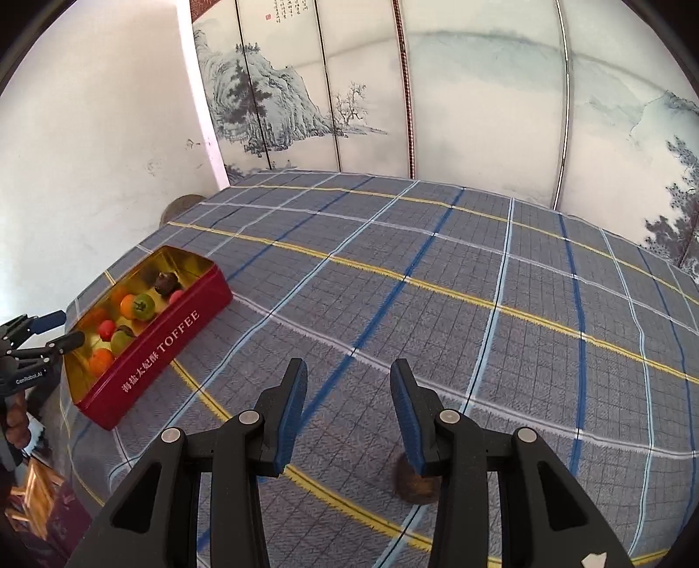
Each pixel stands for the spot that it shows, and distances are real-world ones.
Q: How far is the spot at <265, 427> to the spot at <541, 338>? Reply in plain English.
A: Between the spot at <265, 427> and the spot at <541, 338>, the distance is 246 mm.
Q: How far is the spot at <160, 349> to the spot at <139, 154>? Reply in plain English.
A: Between the spot at <160, 349> and the spot at <139, 154>, the distance is 1727 mm.
Q: How far is the spot at <509, 229> to the spot at <445, 431>? Reply in plain English.
A: Between the spot at <509, 229> and the spot at <445, 431>, the distance is 385 mm.
Q: Find the distance between the spot at <509, 229> and the camera. Reply in plain English.
A: The spot at <509, 229> sits 350 mm from the camera.
Q: Estimate the camera's range to the spot at <412, 410>. Reply in plain English.
A: The photo places the spot at <412, 410> at a depth of 79 mm.
Q: the depth at the spot at <445, 431>? Reply in plain English.
A: The distance from the camera to the spot at <445, 431> is 68 mm.
Q: Say the depth of the spot at <160, 349>. Reply in plain English.
A: The spot at <160, 349> appears at a camera distance of 223 mm.
